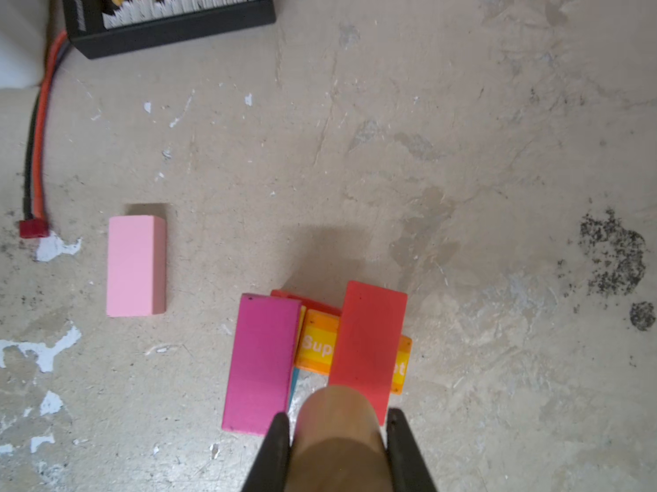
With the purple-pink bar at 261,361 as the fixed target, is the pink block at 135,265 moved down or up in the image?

down

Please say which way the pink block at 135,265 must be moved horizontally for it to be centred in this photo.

right

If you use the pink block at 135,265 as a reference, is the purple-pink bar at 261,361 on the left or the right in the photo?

right

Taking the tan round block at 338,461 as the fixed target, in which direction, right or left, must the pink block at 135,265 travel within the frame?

right

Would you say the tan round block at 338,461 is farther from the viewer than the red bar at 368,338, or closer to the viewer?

closer

